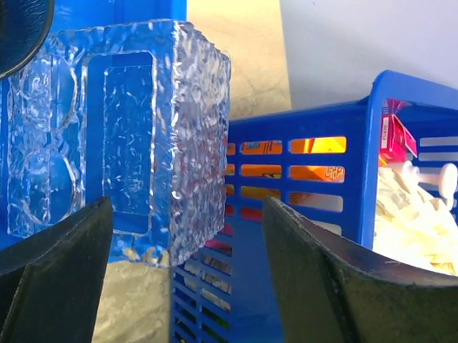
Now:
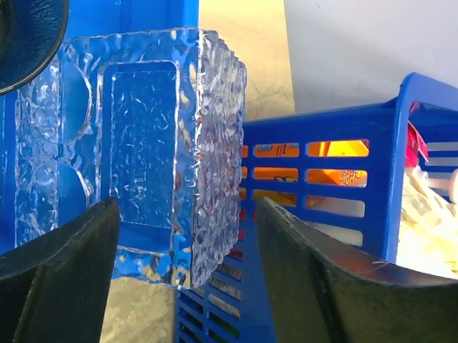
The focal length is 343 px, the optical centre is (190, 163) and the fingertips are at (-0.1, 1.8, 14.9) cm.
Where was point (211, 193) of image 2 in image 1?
[189, 177]
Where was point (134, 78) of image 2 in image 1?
[125, 73]
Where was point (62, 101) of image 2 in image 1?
[56, 95]
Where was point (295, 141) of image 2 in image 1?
[279, 138]
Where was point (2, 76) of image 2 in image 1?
out of view
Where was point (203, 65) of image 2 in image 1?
[179, 55]
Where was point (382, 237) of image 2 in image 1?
[357, 231]
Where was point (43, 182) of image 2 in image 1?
[36, 171]
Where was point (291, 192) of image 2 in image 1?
[276, 188]
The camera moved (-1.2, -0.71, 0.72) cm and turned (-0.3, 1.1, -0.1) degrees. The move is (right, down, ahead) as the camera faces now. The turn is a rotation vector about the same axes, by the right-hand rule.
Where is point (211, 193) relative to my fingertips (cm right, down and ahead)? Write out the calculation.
Match in image 1: (189, 177)
Lens distortion: small
With the camera's turn undone = (189, 177) rotated by (0.3, -1.1, 0.1) degrees = (182, 175)
Shift in x = 182 - 211 = -29 px
Pixels from centre = 182 - 190 = -8 px
Depth = (focal length * move right - pixels from centre * move ahead) / shift = (343 * (-1.2) - (-8) * 0.72) / (-29) = (-411.6 - (-5.76)) / (-29) = -405.84 / (-29) = 14.0 cm
Right of the camera = (x - centre x) * depth / focal length = (211 - 190) * 14.0 / 343 = 0.9 cm
Down from the camera = (y - centre y) * depth / focal length = (193 - 163) * 14.0 / 343 = 1.2 cm
Offset = (right, down, depth) - fingertips = (0.9, 1.2, 14.0) - (-0.1, 1.8, 14.9) = (1.0, -0.6, -0.9) cm
Would closing now pinch that exact spot? maybe
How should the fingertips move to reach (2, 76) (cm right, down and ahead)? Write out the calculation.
Match in image 1: out of view, so can't triangulate
Estimated depth: about 13.6 cm
Right of the camera: about -7.6 cm
Down from the camera: about -3.5 cm
Offset = (right, down, depth) - fingertips = (-7.6, -3.5, 13.6) - (-0.1, 1.8, 14.9) = (-7.5, -5.3, -1.3) cm
Would closing now pinch that exact spot? no
